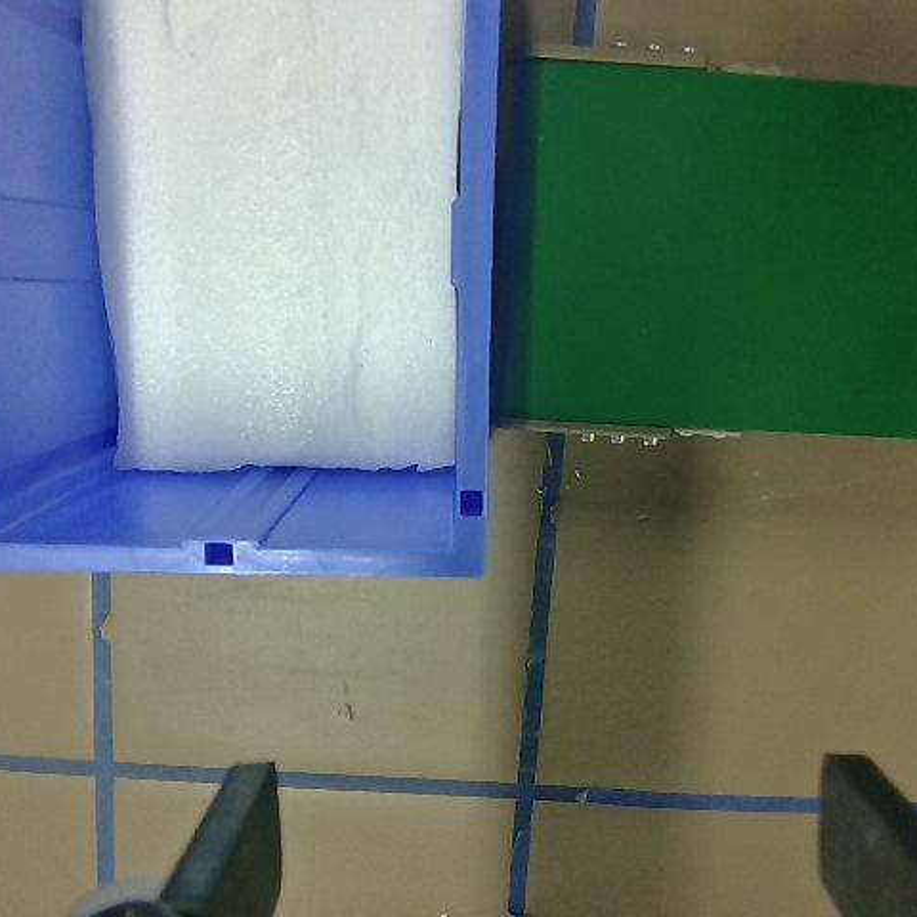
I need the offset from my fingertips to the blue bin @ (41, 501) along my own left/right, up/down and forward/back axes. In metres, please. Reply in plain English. Along the gripper's own axes, the blue bin is offset from the fingertips by 0.196 meters to the left, 0.016 meters up and 0.215 meters forward.
